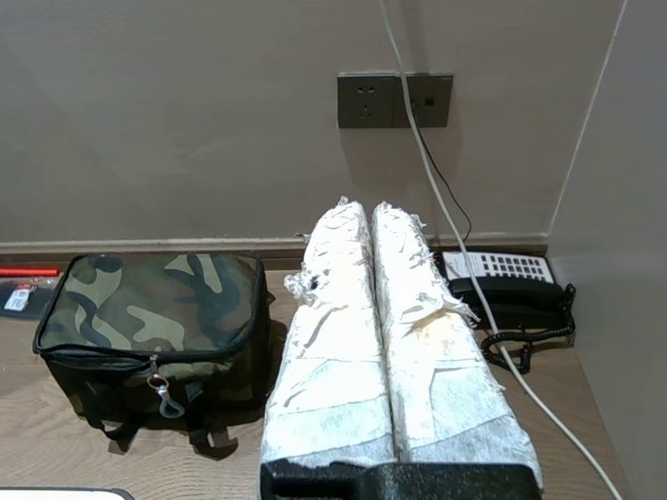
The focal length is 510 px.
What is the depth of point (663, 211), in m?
0.621
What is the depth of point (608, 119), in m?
0.749
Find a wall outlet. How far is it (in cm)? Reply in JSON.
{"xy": [369, 92], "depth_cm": 78.8}
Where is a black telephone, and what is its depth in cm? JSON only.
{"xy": [528, 299], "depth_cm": 88.3}
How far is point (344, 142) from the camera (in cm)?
85.4
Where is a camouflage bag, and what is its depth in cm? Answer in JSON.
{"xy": [151, 341], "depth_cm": 72.3}
